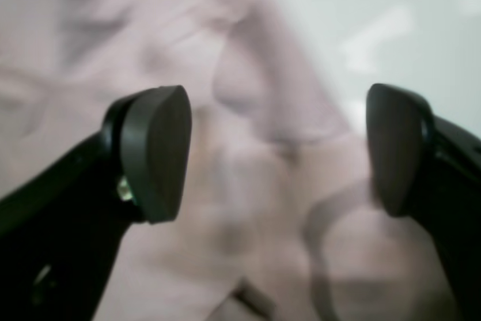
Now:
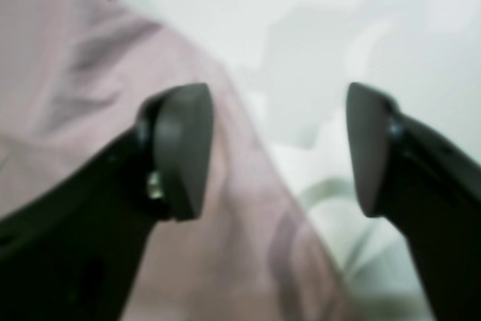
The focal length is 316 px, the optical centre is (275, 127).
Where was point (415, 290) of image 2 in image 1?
out of view
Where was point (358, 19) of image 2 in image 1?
out of view
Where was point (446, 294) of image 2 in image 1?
on the gripper
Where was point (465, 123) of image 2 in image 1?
out of view
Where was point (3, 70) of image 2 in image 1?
out of view
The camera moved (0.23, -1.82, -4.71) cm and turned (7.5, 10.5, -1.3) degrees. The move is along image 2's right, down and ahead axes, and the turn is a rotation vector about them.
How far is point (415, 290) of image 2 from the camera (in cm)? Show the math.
In image 1: out of view, so can't triangulate
Estimated depth ~ 15.4 cm
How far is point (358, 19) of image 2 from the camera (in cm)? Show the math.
In image 1: out of view, so can't triangulate
Estimated depth ~ 14.7 cm
